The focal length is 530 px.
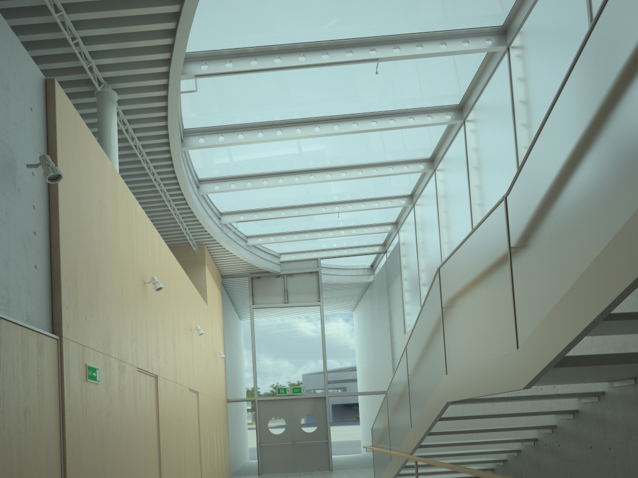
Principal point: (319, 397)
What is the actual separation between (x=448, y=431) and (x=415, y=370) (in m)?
0.77

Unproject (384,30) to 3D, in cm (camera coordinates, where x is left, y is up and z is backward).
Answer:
(-80, 448, -645)

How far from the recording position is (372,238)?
1463cm

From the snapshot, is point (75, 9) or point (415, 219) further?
point (415, 219)

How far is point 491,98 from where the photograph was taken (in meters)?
7.35

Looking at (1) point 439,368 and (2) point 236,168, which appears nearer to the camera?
(1) point 439,368

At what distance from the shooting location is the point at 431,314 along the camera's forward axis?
17.2ft

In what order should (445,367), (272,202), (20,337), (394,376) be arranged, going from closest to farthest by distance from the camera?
(20,337) → (445,367) → (394,376) → (272,202)

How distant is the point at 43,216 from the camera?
4.00 m

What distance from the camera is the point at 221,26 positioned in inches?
238

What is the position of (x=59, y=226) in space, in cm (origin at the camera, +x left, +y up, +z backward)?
(202, 133, -411)

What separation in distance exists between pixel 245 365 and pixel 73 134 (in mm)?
10423

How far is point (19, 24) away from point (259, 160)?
476 cm

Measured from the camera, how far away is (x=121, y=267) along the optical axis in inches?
223

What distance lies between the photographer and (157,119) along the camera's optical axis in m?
6.93

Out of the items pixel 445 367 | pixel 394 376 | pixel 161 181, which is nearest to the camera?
pixel 445 367

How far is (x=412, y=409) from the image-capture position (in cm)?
624

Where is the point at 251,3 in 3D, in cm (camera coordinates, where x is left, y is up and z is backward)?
(74, 429, -576)

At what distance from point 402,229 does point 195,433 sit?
7.33m

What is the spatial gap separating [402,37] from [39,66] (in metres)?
4.24

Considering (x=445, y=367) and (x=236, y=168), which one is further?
(x=236, y=168)

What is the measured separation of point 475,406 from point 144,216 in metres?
5.63

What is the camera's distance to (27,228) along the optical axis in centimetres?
374
